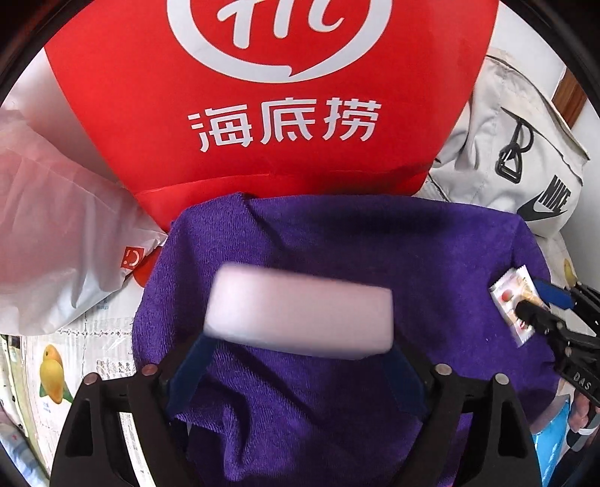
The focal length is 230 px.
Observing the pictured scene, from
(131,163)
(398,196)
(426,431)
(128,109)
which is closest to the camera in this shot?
(426,431)

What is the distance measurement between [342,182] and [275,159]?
1.92 inches

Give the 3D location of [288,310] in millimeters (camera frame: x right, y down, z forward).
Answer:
(-3, 20, 93)

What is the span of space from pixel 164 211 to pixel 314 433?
7.32 inches

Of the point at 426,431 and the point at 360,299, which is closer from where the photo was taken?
the point at 426,431

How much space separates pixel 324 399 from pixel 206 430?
7.7 cm

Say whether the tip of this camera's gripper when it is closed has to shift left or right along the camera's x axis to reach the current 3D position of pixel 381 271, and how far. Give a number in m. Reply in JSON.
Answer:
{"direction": "right", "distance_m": 0.063}

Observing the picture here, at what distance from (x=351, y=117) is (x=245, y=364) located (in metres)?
0.151

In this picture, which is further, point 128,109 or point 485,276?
point 485,276

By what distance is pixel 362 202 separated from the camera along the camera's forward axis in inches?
5.82

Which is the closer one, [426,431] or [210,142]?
[426,431]

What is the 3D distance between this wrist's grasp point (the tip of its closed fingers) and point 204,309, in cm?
5.8

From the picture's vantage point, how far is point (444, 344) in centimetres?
14.0

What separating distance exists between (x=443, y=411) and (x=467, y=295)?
0.150 m

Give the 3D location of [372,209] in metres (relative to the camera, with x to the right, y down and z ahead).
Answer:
(0.052, -0.035, 0.149)

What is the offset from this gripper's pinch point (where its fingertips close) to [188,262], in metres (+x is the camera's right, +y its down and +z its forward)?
(-0.067, -0.033, 0.002)

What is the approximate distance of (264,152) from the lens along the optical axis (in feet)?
0.380

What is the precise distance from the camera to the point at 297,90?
0.082m

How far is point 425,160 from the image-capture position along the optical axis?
0.426ft

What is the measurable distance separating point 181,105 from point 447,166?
0.758 ft

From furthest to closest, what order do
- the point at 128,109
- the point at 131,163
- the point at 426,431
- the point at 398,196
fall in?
the point at 398,196, the point at 131,163, the point at 128,109, the point at 426,431

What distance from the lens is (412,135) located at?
0.109 m

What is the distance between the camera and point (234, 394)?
0.118m

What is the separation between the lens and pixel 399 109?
0.303ft

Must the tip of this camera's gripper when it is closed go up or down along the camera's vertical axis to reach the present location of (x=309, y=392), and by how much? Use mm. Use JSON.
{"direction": "down", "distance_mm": 48}

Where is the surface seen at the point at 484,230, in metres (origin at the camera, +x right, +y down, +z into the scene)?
(0.178, -0.029, 0.163)

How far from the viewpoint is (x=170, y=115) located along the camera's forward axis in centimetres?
8.2
